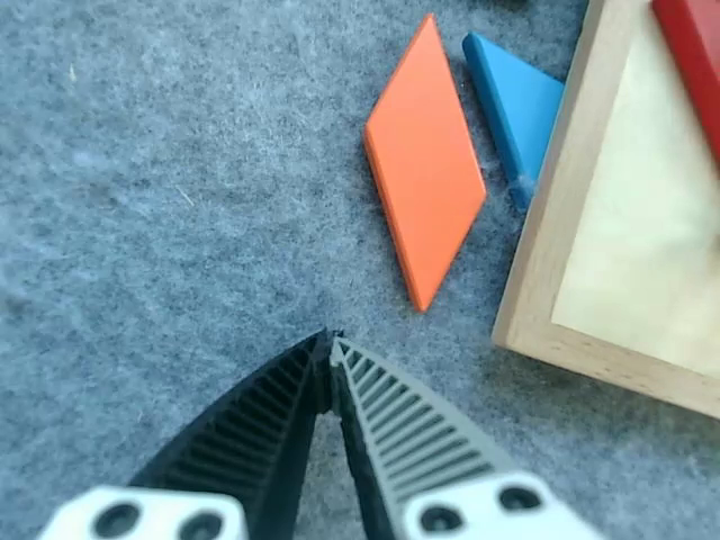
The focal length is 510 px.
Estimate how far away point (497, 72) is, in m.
0.129
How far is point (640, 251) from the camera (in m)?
0.135
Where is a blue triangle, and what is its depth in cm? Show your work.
Position in the image: (516, 107)
Edge pixels: (487, 125), (559, 100)
Size in pixels = √((559 - 487)² + (125 - 100)²) = 76 px
Actual size ≈ 2.0 cm
Depth = focal length · actual size / size in pixels = 510 · 2.0 / 76 = 13.4 cm
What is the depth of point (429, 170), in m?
0.127
